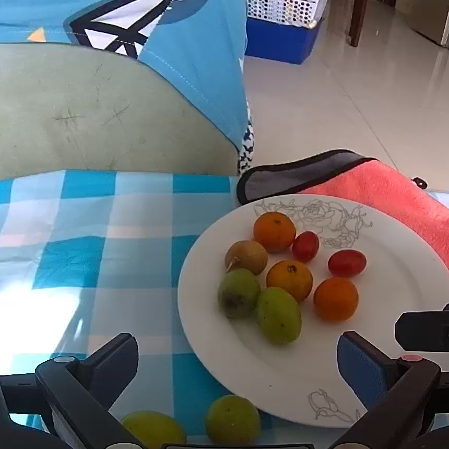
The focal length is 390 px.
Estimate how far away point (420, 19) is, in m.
2.620
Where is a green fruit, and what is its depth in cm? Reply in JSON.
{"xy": [233, 423], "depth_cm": 18.1}
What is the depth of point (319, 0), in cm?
138.1
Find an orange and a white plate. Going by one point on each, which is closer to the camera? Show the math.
Orange: pixel (288, 274), depth ≈ 25.1 cm
White plate: pixel (294, 382), depth ≈ 21.7 cm
Depths: 21.7 < 25.1
Closer to the camera: white plate
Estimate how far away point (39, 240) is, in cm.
31.0
